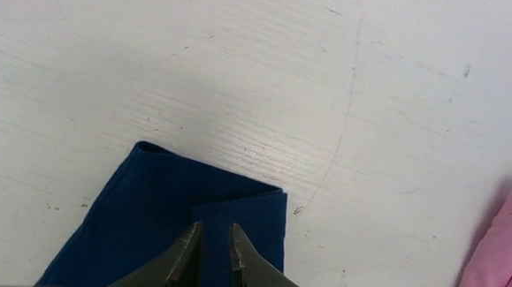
The lateral move that lines the hand up with the navy cloth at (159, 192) is 33 mm left.
The remaining forward travel before the fingers are even with the navy cloth is 41 mm.
